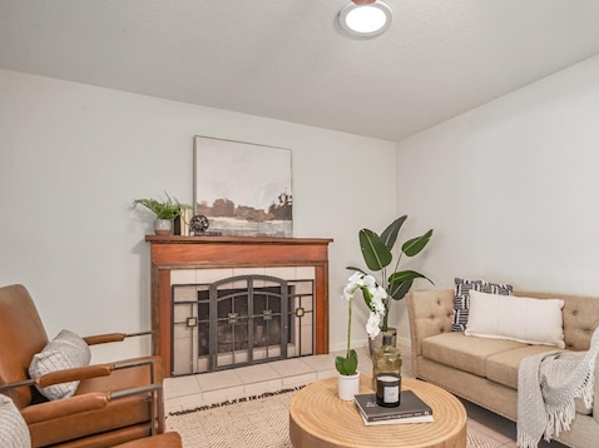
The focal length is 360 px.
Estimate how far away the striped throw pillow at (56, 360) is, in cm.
165.7
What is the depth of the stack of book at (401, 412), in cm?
160.9
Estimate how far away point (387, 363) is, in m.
1.870
